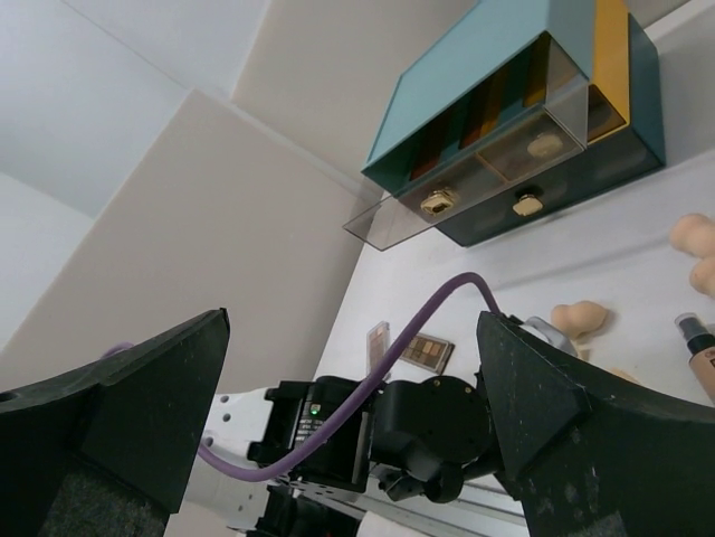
**Question:** What's the camera depth reading for the spot at x=196, y=82? In centimetres, please.
**Answer:** 108.6 cm.

**Question:** Give me the depth of the spot at x=434, y=128. In centimetres, please.
**Answer:** 72.7 cm.

**Question:** For this image, determine the depth of the spot at x=649, y=17. In centimetres, please.
**Answer:** 67.3 cm.

**Question:** What's the extra depth of the spot at x=46, y=60 beyond the spot at x=167, y=519? In centimetres, please.
**Answer:** 106.8 cm.

